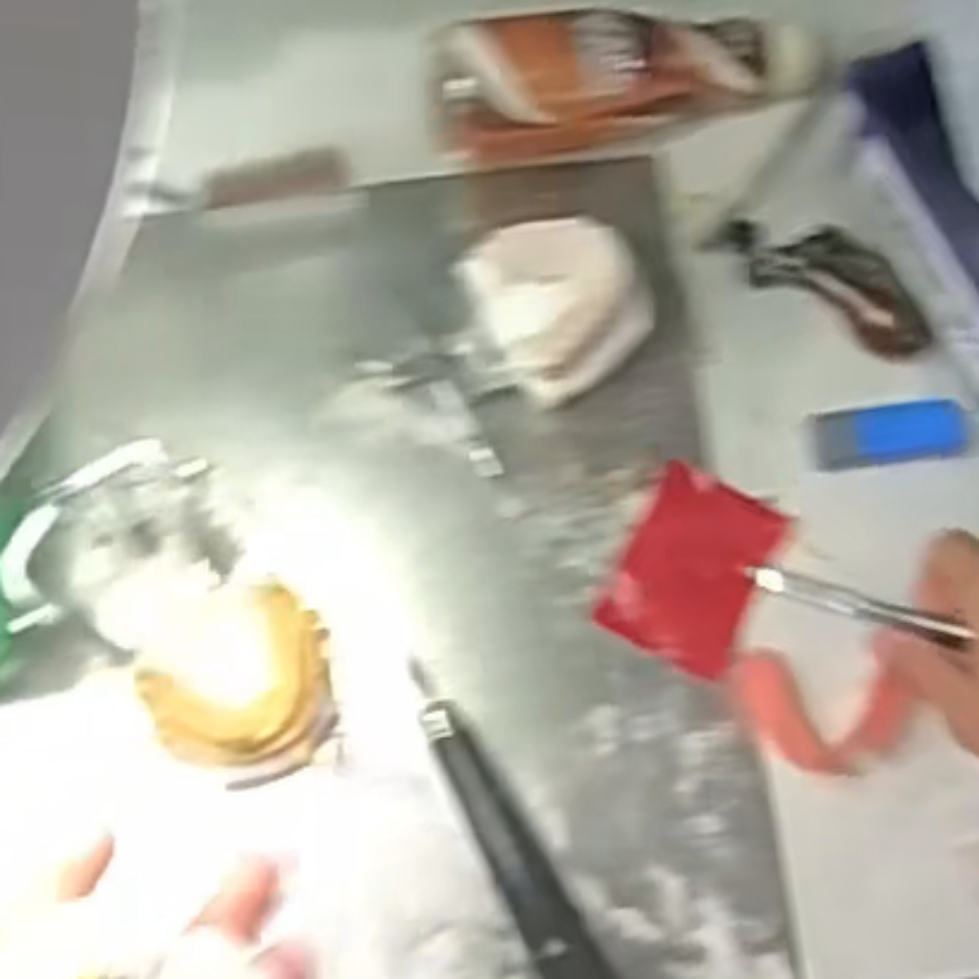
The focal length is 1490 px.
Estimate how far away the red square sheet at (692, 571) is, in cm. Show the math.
Edges: (734, 487), (651, 655)
True size ≈ 7.6 cm
Apparent size = √((734 - 651)² + (655 - 487)²) = 187 px
Depth = focal length × true size / apparent size = 1490 × 7.6 / 187 = 60.6 cm
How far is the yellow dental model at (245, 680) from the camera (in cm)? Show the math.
Edges: (131, 680), (332, 680)
True size ≈ 7.8 cm
Apparent size = 332 - 131 = 201 px
Depth = focal length × true size / apparent size = 1490 × 7.8 / 201 = 57.8 cm
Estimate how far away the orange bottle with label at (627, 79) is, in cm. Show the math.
Edges: (432, 102), (819, 46)
True size ≈ 16.4 cm
Apparent size = √((819 - 432)² + (102 - 46)²) = 391 px
Depth = focal length × true size / apparent size = 1490 × 16.4 / 391 = 62.5 cm
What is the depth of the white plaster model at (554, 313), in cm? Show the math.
Edges: (506, 225), (596, 386)
True size ≈ 7.6 cm
Apparent size = √((596 - 506)² + (386 - 225)²) = 184 px
Depth = focal length × true size / apparent size = 1490 × 7.6 / 184 = 61.5 cm
